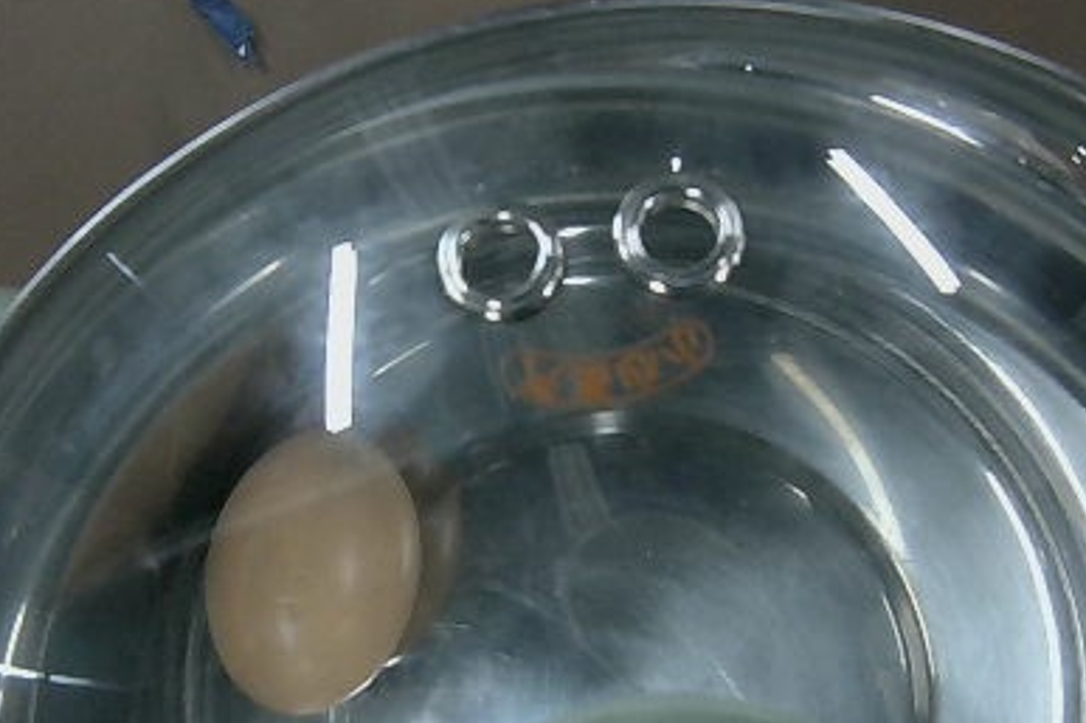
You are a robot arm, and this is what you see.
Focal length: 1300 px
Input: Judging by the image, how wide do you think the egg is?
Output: 36 mm.
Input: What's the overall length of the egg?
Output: 51 mm.
